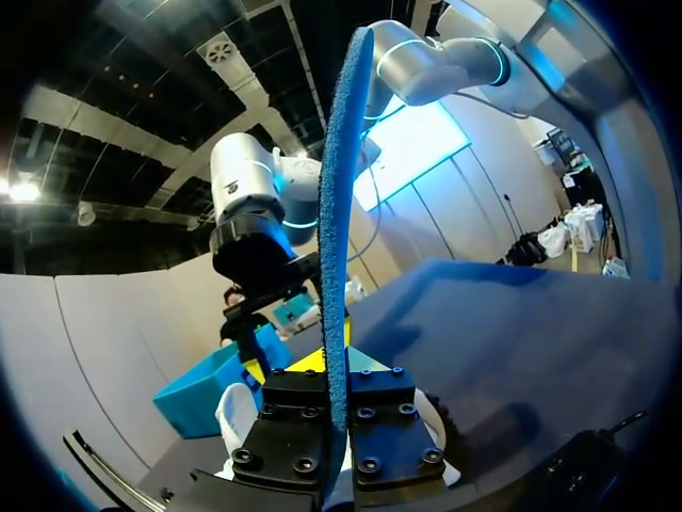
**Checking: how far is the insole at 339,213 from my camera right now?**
6cm

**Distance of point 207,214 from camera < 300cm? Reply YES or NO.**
NO

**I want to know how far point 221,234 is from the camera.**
18cm

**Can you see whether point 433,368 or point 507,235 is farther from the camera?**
Point 507,235

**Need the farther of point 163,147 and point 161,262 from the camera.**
Point 161,262

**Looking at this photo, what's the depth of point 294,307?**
186cm

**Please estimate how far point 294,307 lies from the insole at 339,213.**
188cm

